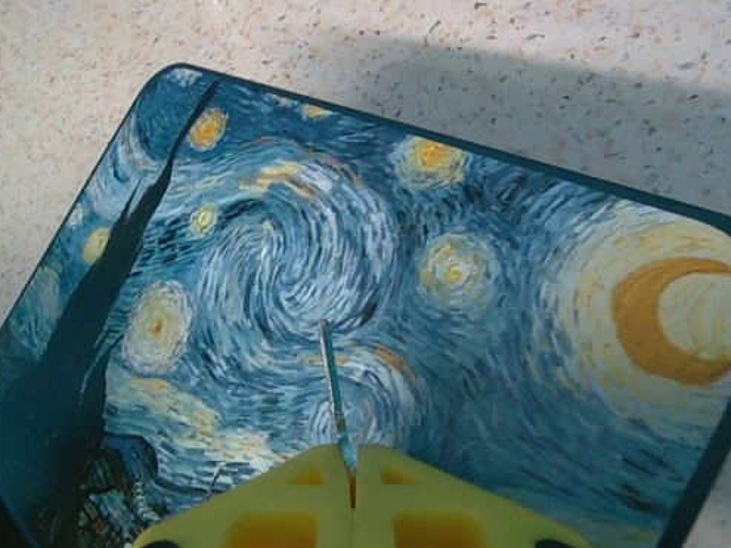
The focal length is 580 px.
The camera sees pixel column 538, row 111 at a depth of 7.8 in.
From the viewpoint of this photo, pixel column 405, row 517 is 2.8 in away.
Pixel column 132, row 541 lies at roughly 4.8 in from the camera.
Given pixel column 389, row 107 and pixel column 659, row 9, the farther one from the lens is pixel column 389, row 107.
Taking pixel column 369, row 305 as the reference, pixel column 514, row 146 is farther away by 3.3 in.
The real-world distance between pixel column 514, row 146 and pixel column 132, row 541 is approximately 6.3 in.
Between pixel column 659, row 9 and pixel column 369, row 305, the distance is 6.0 in.
